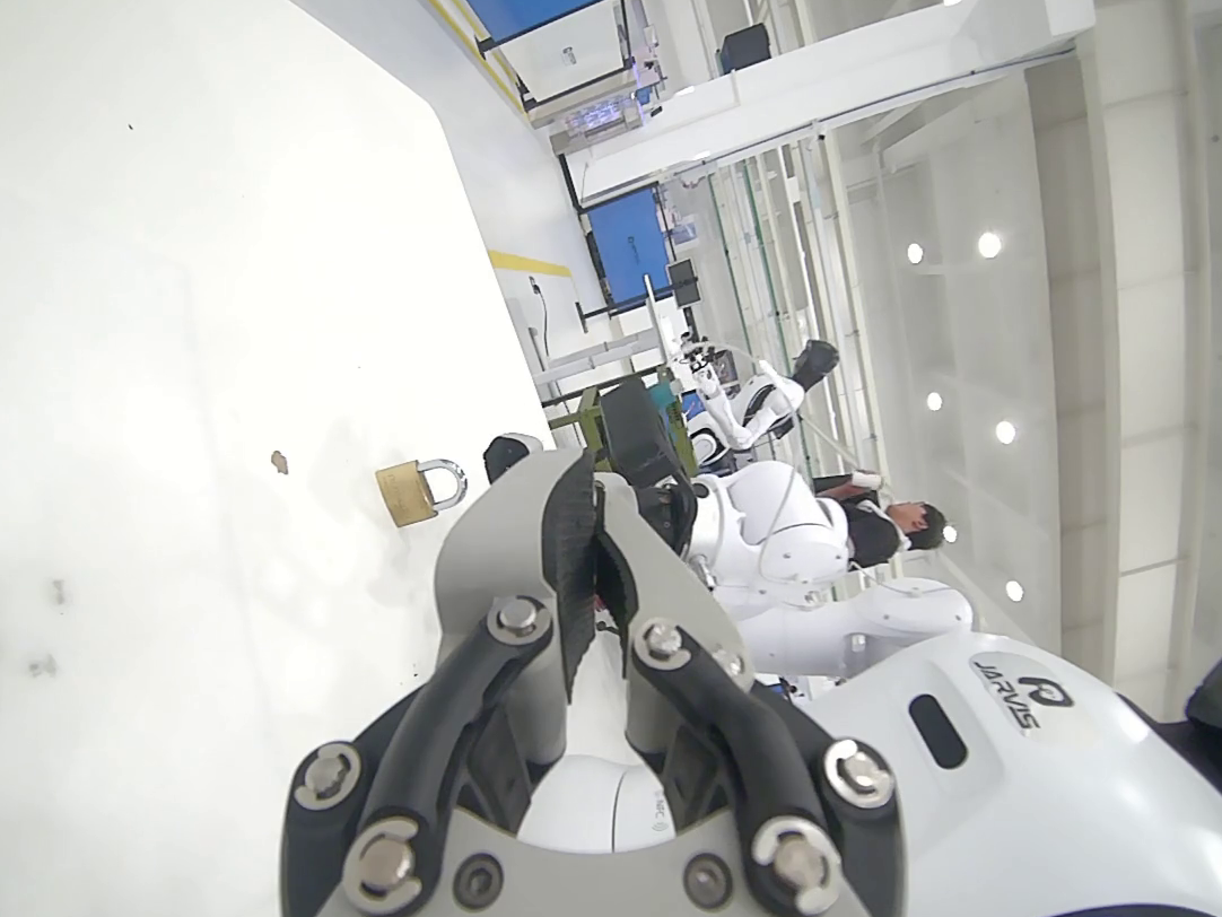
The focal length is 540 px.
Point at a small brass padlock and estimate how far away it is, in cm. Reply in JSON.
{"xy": [407, 494], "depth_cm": 39.6}
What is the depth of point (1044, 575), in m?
4.412
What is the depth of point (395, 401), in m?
0.450
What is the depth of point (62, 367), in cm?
20.2
